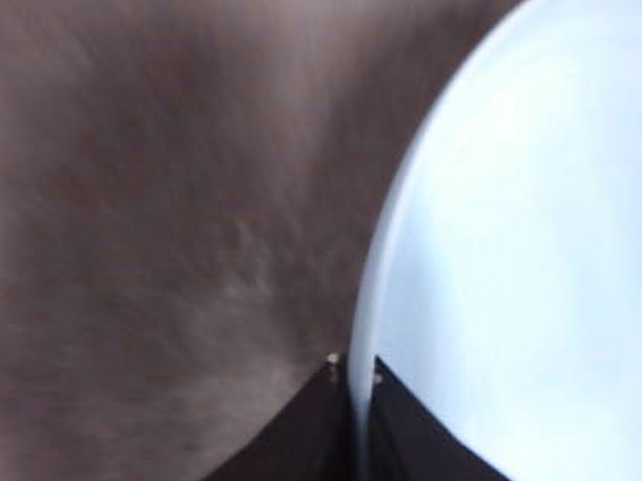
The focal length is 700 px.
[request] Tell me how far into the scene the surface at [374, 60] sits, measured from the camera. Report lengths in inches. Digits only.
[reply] 8.2
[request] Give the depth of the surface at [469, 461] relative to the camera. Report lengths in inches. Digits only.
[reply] 3.5
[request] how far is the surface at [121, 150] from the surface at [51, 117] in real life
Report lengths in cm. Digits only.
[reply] 2.0
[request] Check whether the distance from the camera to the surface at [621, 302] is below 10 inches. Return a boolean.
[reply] true
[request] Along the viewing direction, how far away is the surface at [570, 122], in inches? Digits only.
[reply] 6.9
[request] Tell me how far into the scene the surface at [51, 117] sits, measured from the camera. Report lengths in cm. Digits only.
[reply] 19.1
